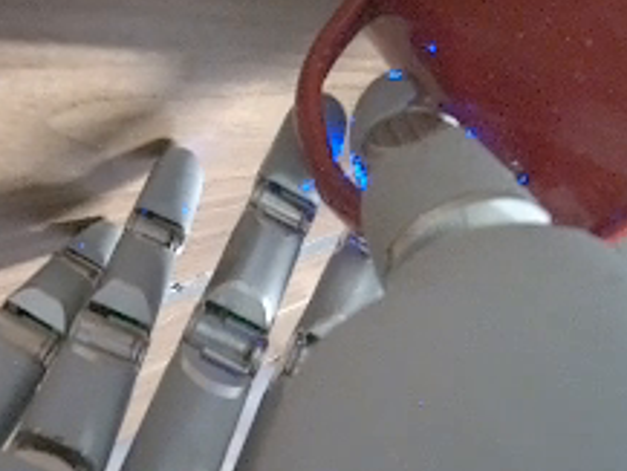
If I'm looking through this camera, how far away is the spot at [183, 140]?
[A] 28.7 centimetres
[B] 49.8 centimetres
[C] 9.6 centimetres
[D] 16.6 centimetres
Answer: [D]
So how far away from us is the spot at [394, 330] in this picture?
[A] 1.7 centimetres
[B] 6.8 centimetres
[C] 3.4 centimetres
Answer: [B]
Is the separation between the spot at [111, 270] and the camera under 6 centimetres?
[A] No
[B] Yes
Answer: [A]
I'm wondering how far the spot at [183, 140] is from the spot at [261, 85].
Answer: 2.3 centimetres
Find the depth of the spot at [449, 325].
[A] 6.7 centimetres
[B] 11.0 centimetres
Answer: [A]
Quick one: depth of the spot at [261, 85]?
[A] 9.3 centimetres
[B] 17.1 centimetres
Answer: [B]
